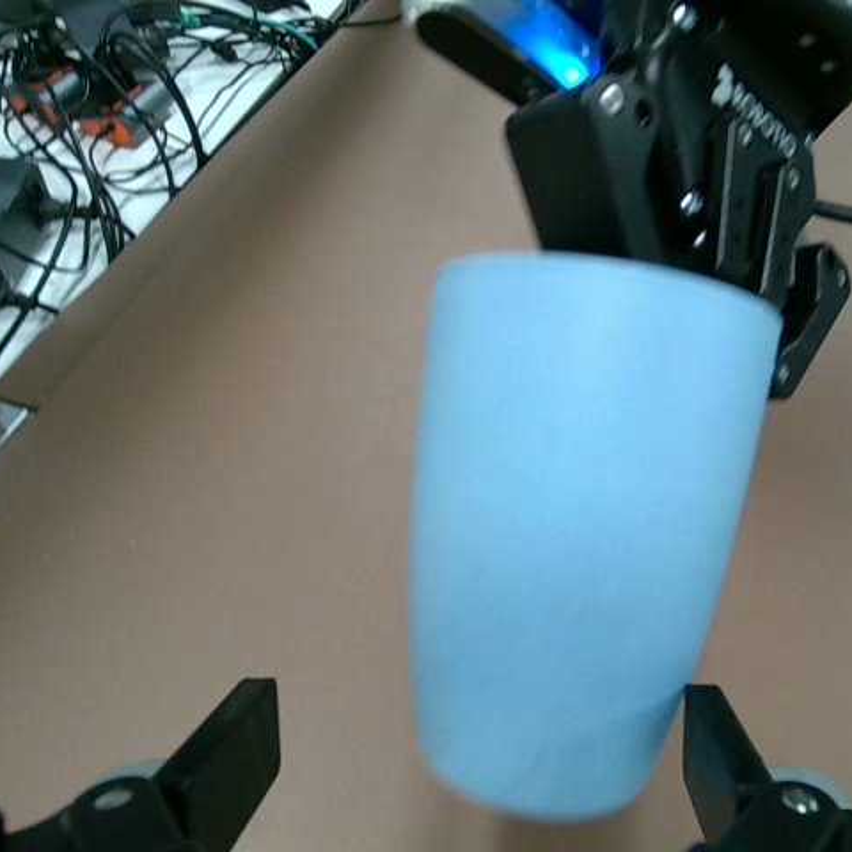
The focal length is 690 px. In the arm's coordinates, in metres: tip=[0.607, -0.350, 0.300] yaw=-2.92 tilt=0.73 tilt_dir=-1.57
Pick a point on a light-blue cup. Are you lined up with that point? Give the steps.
Light-blue cup: at (595, 400)
Where the gripper would land if it went straight down: (484, 693)
Offset right in the image ≈ 0.010 m
Offset up in the image ≈ 0.032 m
Image right, in the arm's axes = (cos(yaw), sin(yaw)) = (cos(-2.92), sin(-2.92)) = (-0.976, -0.220)
Image up, in the arm's axes = (-sin(yaw), cos(yaw)) = (0.220, -0.976)
Move = offset right × image right + offset up × image up = 0.010 × (-0.976, -0.220) + 0.032 × (0.220, -0.976) = (-0.003, -0.033) m
Goal = tip + move = (0.607, -0.350) + (-0.003, -0.033) = (0.604, -0.383) m
Distance to move = √((-0.003)² + (-0.033)²) = 0.033 m
Lined up (within 0.02 m)? 0.033 ≥ 0.02, so no
